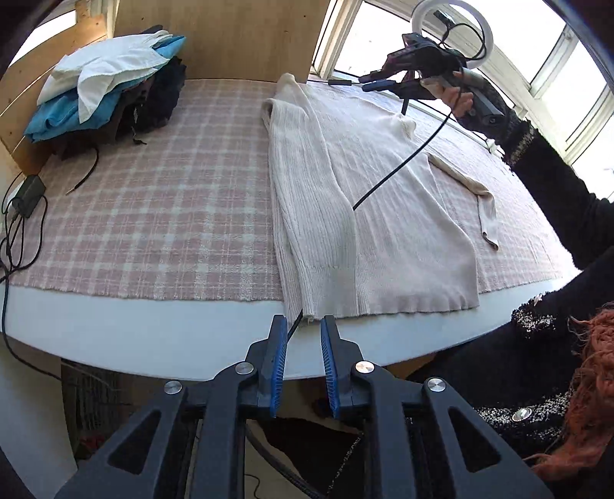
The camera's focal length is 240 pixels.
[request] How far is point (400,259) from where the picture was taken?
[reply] 0.324 m.
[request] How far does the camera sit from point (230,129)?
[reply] 0.384 m.
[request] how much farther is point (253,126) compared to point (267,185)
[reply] 0.063 m.
